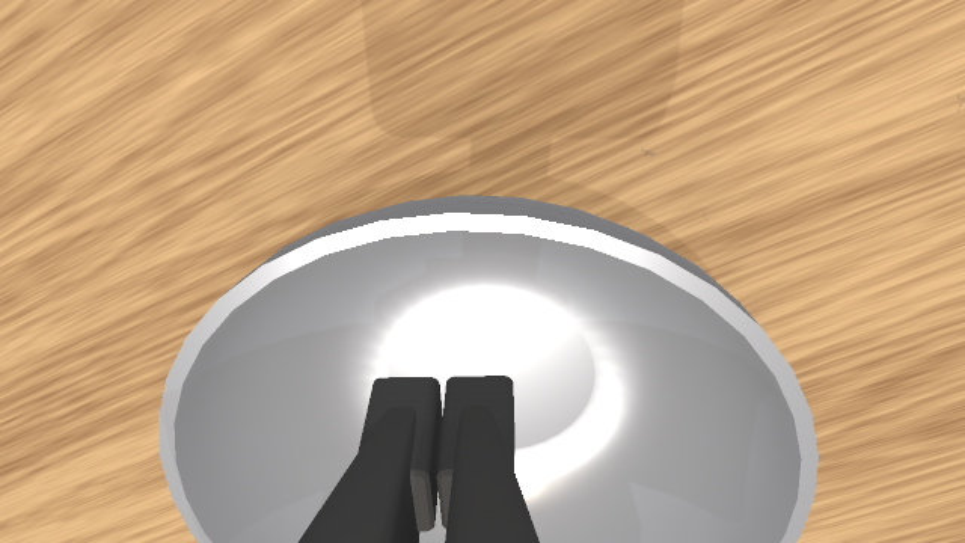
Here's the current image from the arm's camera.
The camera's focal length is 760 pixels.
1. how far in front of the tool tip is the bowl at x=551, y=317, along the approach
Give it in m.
Around 0.06 m
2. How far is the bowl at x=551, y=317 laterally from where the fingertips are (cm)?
Right by 2 cm
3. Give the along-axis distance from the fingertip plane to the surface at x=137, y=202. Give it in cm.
Around 7 cm
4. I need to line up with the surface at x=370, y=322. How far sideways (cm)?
Left by 2 cm
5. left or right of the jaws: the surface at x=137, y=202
Left
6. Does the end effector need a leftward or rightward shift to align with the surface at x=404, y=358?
Left
